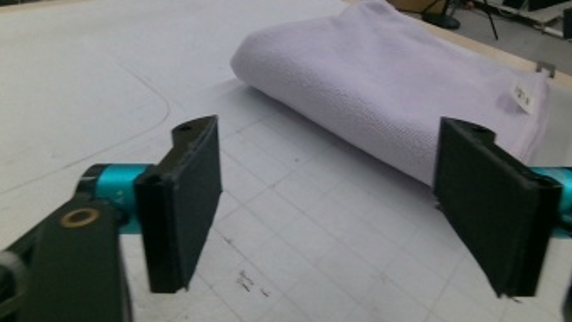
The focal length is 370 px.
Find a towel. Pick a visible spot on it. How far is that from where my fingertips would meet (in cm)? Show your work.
Where the fingertips would meet: at (323, 149), depth ≈ 11.4 cm
Towel: at (355, 68), depth ≈ 24.6 cm
Ahead = object depth − fingertip depth = 24.6 − 11.4 = 13.2 cm
Right of the fingertips ≈ 3.3 cm
Down from the fingertips ≈ -4.5 cm
Total distance = √(ahead² + right² + down²) = √(13.2² + 3.3² + (-4.5)²) = 14.3 cm
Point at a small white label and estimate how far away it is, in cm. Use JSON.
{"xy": [522, 95], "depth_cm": 23.7}
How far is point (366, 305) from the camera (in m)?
0.152
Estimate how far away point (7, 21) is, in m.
0.316
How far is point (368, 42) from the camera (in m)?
0.284
